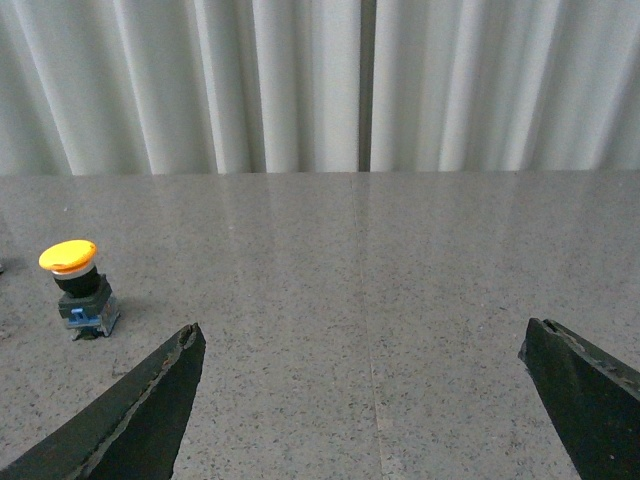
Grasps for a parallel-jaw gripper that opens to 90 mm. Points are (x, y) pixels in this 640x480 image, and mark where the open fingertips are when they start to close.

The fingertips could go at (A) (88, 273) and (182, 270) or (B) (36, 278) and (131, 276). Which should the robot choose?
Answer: B

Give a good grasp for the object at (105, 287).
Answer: [[36, 298], [119, 270]]

